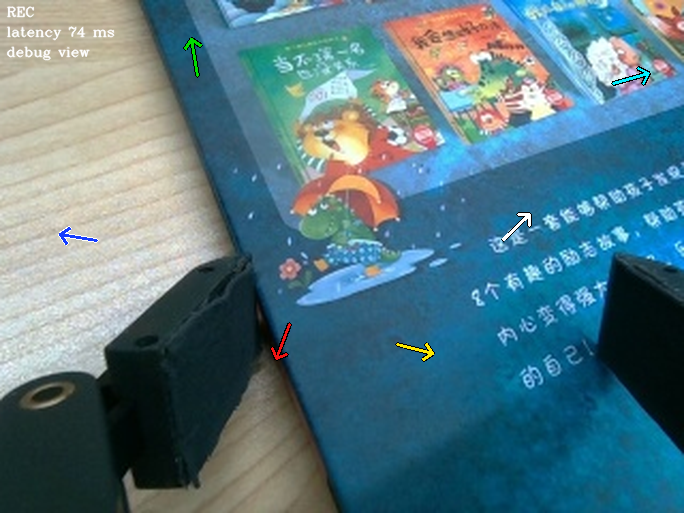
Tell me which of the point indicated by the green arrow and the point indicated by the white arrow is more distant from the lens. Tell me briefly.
The point indicated by the green arrow lies farther out.
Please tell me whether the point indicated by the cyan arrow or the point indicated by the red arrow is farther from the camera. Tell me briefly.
Probably the point indicated by the cyan arrow.
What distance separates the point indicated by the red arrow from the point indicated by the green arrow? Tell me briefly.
Best guess: 9.7 cm.
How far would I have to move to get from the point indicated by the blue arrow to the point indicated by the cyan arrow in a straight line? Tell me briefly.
Around 18.3 cm, point to point.
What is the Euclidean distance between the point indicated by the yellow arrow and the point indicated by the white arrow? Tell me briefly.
They're about 4.4 cm apart.
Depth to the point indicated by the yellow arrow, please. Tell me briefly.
Maybe 9.1 cm.
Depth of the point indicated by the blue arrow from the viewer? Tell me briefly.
Depth: 10.9 cm.
